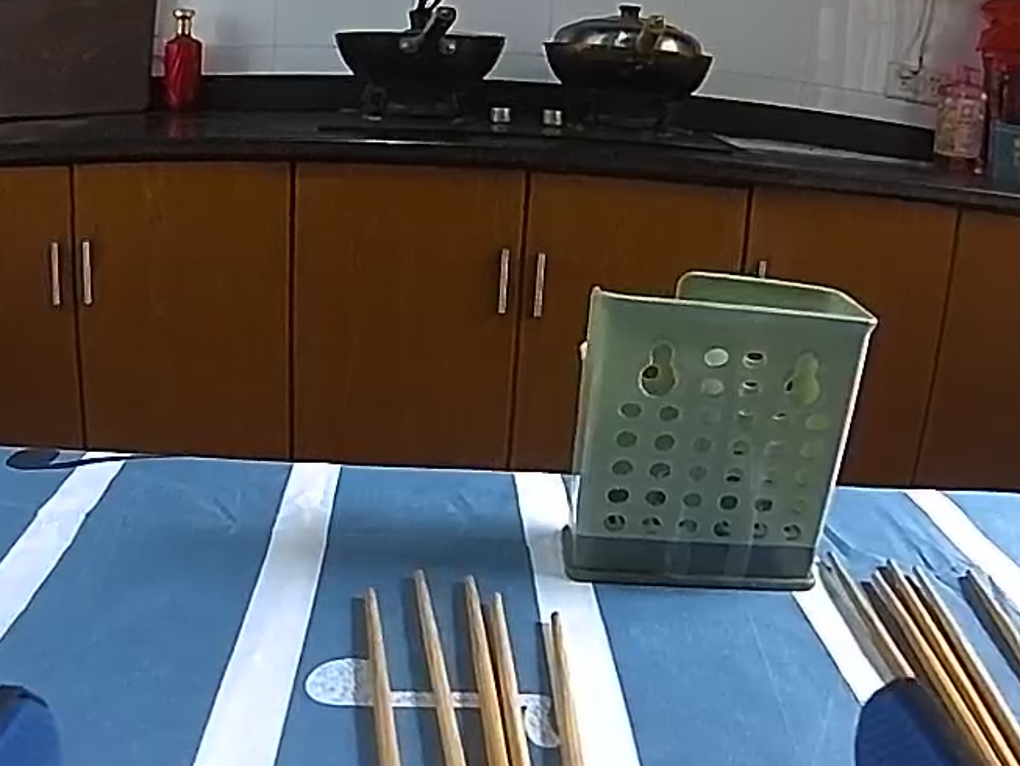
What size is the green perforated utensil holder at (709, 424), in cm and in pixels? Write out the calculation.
Actual size ~ 15.7 cm
Opposite edges: (701, 585), (738, 273)
Size in the image = sqrt((738 - 701)**2 + (585 - 273)**2) = 314 px
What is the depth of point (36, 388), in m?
1.594
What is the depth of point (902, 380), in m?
1.650
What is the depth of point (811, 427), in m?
0.433
